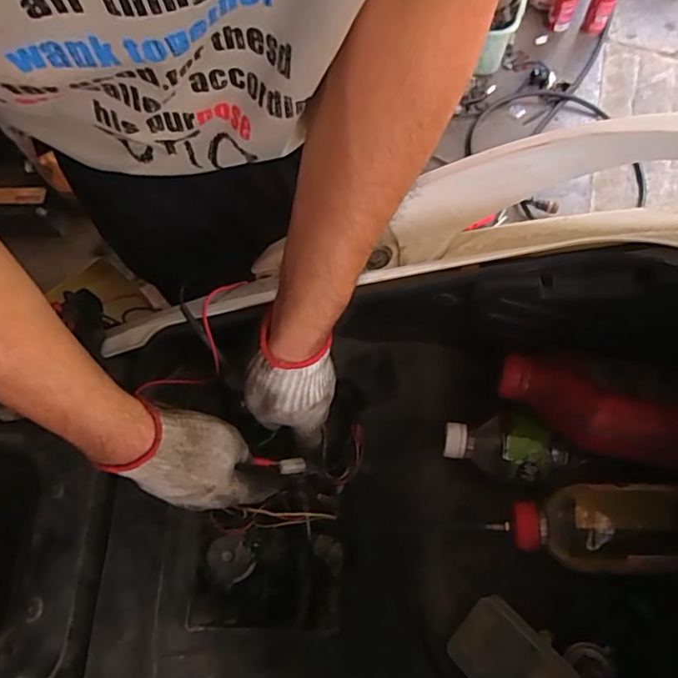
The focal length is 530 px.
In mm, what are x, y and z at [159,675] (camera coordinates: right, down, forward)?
(-174, 328, 503)

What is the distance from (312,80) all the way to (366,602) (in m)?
0.44

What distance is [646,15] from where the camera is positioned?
177.3 cm

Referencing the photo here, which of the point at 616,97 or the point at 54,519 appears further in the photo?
the point at 616,97

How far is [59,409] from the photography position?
0.35m

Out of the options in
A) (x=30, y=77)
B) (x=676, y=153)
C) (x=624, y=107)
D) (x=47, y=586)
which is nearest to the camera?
(x=30, y=77)

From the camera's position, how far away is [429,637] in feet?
1.49

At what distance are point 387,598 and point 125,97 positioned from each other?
1.456 ft

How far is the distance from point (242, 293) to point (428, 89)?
0.29 metres

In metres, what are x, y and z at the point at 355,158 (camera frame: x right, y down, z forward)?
(0.010, -0.100, 0.310)

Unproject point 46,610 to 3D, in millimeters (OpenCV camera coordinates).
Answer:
(-260, 243, 471)

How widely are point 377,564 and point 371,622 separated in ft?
0.18

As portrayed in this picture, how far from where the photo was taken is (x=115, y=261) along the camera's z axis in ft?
4.81

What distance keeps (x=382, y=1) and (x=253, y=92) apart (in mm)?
91

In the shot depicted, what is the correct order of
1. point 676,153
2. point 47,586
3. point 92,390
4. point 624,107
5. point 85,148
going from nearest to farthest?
point 676,153 < point 92,390 < point 85,148 < point 47,586 < point 624,107

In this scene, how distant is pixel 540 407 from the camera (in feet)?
1.49

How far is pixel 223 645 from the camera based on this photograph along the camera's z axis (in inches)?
21.11

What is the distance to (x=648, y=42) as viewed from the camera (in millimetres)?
1724

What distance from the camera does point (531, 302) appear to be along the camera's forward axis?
42.2cm

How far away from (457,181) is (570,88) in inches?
59.60

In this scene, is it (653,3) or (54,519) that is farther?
(653,3)

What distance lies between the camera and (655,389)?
16.83 inches

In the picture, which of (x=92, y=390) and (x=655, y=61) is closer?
(x=92, y=390)
